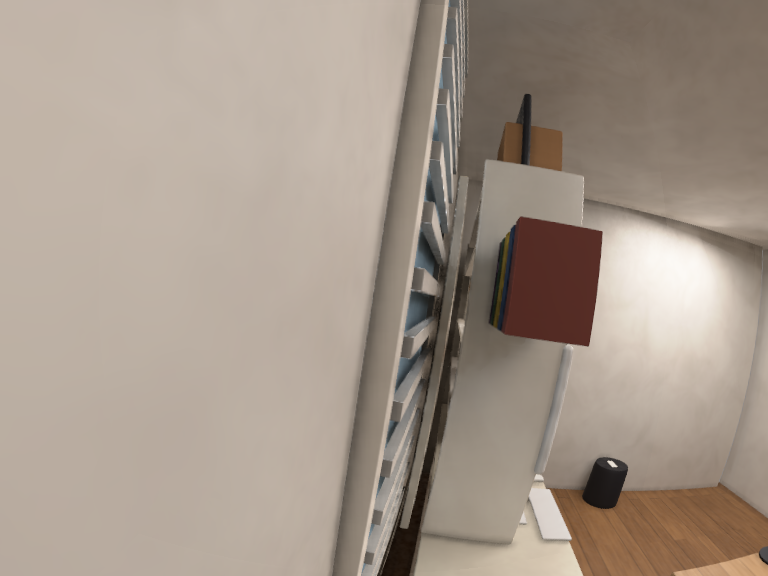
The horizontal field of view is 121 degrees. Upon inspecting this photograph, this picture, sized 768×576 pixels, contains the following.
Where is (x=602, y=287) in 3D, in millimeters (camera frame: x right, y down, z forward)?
(1930, -4, 2810)

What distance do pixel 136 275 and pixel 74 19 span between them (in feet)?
0.305

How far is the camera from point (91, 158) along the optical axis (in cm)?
8.3

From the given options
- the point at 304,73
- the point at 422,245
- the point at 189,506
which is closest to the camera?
the point at 189,506

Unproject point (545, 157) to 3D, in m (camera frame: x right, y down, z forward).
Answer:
(0.573, -0.463, 1.145)

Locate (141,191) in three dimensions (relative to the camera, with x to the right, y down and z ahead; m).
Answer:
(-0.088, -0.035, 0.108)

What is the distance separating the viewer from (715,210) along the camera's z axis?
2115 millimetres

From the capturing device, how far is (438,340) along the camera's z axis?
1.146m

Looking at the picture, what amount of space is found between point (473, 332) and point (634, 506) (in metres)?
2.993

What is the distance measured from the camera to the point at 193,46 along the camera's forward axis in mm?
111

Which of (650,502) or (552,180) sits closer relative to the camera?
(552,180)

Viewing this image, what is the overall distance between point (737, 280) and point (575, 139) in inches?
105.27

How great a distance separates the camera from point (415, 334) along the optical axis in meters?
0.591

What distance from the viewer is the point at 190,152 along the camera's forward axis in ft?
0.423

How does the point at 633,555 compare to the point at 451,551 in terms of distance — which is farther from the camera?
the point at 633,555

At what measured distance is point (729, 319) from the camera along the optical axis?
97.99 inches

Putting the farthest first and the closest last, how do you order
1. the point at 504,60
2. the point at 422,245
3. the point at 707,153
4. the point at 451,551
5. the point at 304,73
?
the point at 707,153 > the point at 504,60 > the point at 451,551 > the point at 422,245 > the point at 304,73

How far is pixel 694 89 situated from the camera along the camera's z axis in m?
1.015

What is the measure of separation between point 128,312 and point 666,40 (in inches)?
65.23

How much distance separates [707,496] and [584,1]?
435.2 cm

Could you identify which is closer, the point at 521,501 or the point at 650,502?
the point at 521,501

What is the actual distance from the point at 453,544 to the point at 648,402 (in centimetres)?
275.7

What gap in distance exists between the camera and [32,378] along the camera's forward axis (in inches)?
2.74
